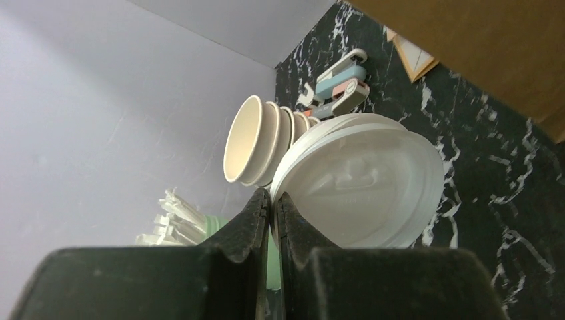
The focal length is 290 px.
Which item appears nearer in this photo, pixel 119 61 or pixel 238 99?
pixel 119 61

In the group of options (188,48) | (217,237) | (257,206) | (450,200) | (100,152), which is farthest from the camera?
(188,48)

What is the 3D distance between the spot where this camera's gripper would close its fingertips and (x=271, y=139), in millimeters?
119

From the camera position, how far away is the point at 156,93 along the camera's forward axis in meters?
0.64

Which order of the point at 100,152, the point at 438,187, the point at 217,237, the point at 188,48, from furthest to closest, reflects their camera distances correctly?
the point at 188,48, the point at 100,152, the point at 438,187, the point at 217,237

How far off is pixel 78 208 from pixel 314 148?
50.6cm

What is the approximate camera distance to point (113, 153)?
545mm

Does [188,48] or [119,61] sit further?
[188,48]

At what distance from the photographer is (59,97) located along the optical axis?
534 mm

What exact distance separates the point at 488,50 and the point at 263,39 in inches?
26.10

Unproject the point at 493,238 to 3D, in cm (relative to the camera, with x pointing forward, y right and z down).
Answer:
(23.4, 17.8, 6.2)

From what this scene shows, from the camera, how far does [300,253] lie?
0.07m

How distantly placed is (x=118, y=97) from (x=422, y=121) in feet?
1.86

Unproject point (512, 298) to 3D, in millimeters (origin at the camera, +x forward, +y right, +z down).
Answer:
(214, 177, 102)

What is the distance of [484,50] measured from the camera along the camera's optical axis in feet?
0.50

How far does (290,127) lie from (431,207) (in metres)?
0.15

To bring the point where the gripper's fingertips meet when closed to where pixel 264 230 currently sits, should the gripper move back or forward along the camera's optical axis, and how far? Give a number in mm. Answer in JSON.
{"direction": "back", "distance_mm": 55}

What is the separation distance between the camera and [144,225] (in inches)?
20.68

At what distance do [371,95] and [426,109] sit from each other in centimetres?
9.7

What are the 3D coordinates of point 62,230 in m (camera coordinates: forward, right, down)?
(0.461, -0.349, 0.109)

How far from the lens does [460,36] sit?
14.1cm

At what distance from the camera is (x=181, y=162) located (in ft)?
1.99

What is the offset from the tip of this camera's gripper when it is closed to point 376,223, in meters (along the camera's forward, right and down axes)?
(0.014, 0.059, 0.016)

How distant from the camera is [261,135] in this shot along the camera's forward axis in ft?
0.84

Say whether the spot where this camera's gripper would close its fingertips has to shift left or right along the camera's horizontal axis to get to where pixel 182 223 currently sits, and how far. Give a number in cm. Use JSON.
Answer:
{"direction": "left", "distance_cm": 13.7}

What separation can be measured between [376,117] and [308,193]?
0.162 feet

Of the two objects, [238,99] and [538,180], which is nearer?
[538,180]
